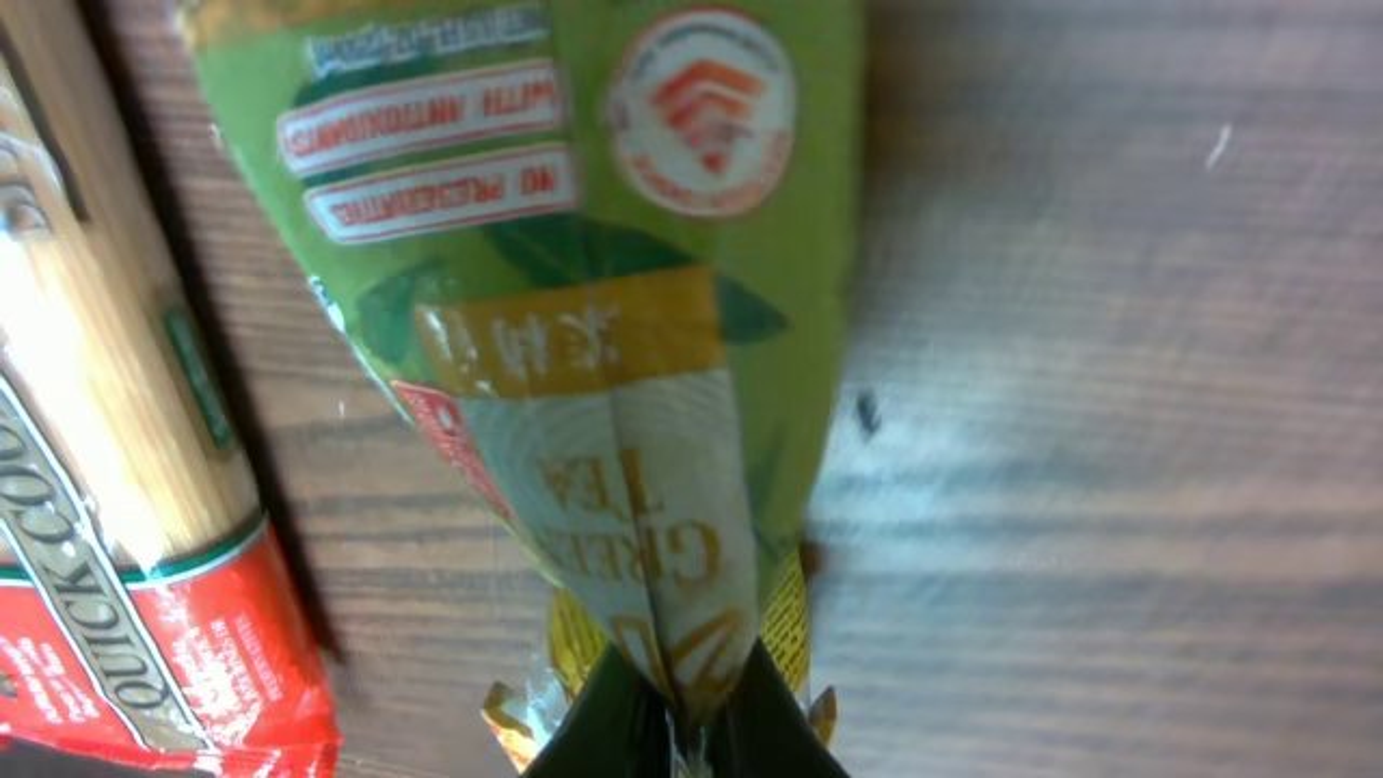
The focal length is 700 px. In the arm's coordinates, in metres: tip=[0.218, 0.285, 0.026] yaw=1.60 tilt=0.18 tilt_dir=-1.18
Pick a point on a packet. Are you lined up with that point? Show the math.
Packet: at (160, 668)
Spot straight below the gripper: (718, 488)
Offset right in the image ≈ -0.105 m
Offset up in the image ≈ -0.038 m
Image right, in the arm's axes = (cos(yaw), sin(yaw)) = (cos(1.60), sin(1.60)) = (-0.029, 1.000)
Image up, in the arm's axes = (-sin(yaw), cos(yaw)) = (-1.000, -0.029)
Move = offset right × image right + offset up × image up = -0.105 × (-0.029, 1.000) + (-0.038) × (-1.000, -0.029) = (0.041, -0.104) m
New position = tip + move = (0.218, 0.285) + (0.041, -0.104) = (0.259, 0.181) m
Length of the move = √(0.041² + (-0.104)²) = 0.112 m
Lined up (within 0.02 m)? 0.112 ≥ 0.02, so no
